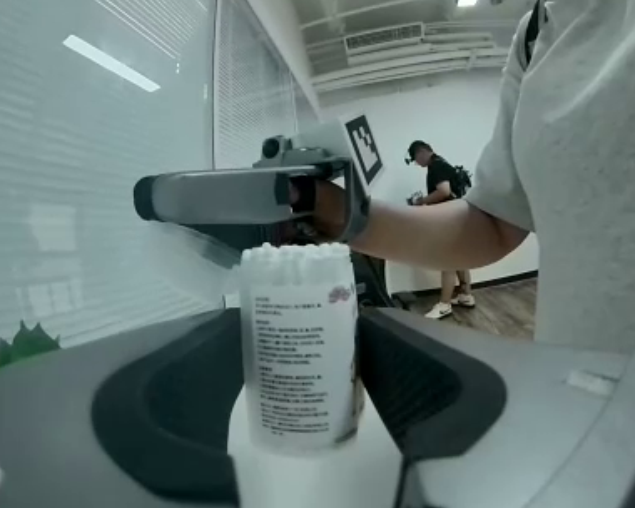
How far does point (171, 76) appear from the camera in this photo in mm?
533

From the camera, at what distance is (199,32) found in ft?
1.994

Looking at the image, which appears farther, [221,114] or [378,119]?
[378,119]

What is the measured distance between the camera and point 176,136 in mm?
591

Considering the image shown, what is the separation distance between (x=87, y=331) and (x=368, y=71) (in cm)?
305.4

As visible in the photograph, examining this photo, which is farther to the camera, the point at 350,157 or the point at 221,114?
the point at 221,114

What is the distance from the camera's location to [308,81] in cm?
227.5

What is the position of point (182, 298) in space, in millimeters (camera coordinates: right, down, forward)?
(-359, 133, 648)

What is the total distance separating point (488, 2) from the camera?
152.7cm

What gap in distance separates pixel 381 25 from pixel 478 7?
1177 mm

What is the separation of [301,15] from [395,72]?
4.171ft

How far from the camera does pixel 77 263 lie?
0.365 meters

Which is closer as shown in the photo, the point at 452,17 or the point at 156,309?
the point at 156,309

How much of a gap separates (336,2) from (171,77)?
94.97 inches

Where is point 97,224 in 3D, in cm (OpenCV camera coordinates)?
(-43.4, -3.3, 40.2)

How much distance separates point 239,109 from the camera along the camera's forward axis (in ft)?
2.982

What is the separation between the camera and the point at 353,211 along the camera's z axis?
0.555 ft
